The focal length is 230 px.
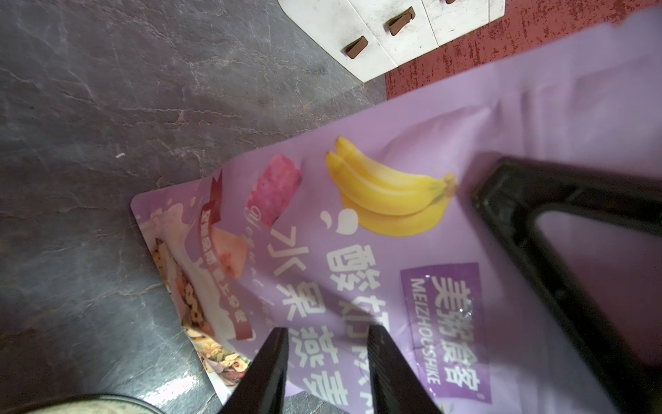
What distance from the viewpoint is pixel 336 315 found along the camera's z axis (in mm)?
95

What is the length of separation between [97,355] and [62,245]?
0.06 metres

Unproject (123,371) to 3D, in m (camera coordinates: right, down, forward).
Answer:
(-0.128, 0.097, 0.145)

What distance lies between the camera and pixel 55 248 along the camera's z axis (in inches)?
5.05

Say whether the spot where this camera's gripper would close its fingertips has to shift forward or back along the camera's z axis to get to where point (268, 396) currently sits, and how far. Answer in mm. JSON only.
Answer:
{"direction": "back", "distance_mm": 28}

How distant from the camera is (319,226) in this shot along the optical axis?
0.287 ft

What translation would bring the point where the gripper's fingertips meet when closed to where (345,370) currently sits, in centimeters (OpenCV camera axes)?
(0.8, 1.7, 0.6)

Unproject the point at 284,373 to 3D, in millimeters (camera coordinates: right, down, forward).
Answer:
(-17, 61, 91)

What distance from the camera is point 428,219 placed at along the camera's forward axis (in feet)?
0.24

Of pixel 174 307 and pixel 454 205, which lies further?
pixel 174 307

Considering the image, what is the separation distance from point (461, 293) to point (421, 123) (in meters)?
0.05

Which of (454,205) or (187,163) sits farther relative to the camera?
(187,163)

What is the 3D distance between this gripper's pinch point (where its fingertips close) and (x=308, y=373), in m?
0.03

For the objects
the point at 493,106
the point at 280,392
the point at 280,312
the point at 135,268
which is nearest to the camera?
the point at 493,106

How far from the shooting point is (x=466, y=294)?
7.3cm

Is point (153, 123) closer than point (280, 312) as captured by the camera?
No

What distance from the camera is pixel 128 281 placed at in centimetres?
15.2

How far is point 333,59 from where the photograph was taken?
0.41 m

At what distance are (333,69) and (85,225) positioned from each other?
0.39m

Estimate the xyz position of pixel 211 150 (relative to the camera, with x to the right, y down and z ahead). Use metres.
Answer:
(-0.105, -0.047, 0.210)

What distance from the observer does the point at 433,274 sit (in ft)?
0.25

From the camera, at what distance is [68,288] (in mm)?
130

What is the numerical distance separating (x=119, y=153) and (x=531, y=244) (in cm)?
22.0

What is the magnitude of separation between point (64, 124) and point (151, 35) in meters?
0.09

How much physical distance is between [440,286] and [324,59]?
0.41m

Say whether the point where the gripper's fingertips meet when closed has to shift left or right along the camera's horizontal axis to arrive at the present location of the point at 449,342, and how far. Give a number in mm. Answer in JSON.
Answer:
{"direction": "right", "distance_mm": 42}

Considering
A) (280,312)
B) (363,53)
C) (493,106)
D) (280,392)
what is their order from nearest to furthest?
(493,106), (280,392), (280,312), (363,53)
